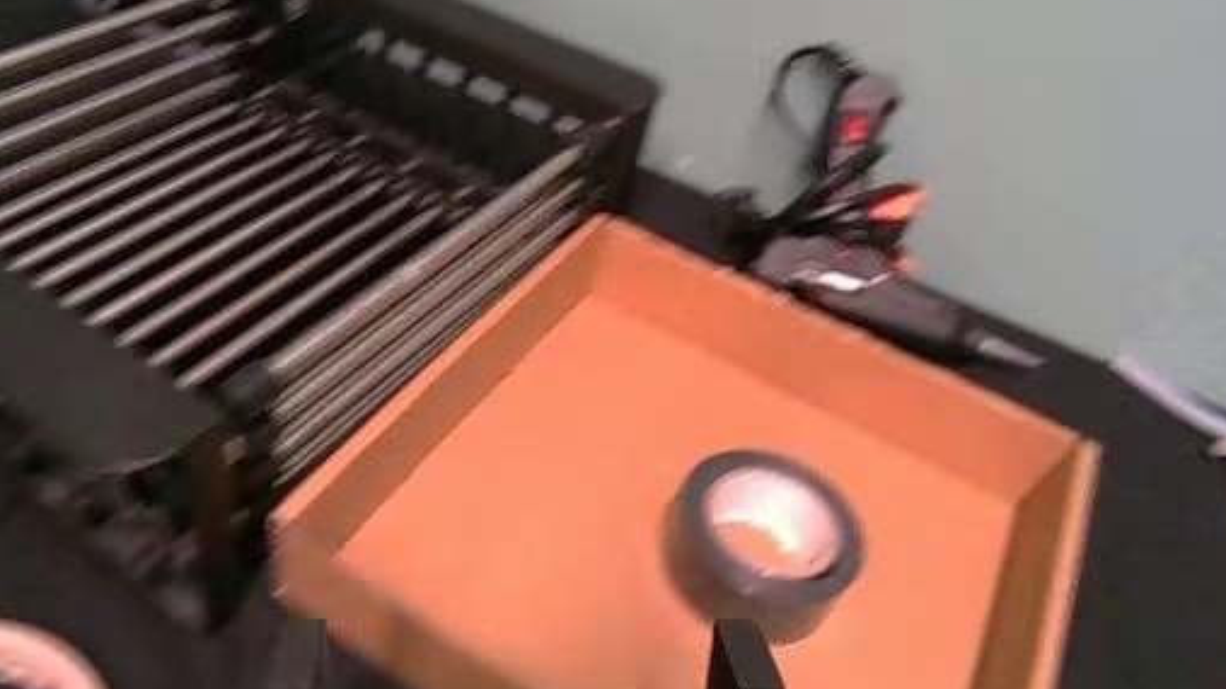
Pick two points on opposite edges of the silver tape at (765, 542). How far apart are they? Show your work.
Real size ≈ 5.7 cm
Opposite edges: (674, 501), (847, 587)
Size in the image = √((847 − 674)² + (587 − 501)²) = 193 px
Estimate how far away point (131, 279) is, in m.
0.378
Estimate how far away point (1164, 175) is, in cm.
37.5
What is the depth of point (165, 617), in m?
0.282
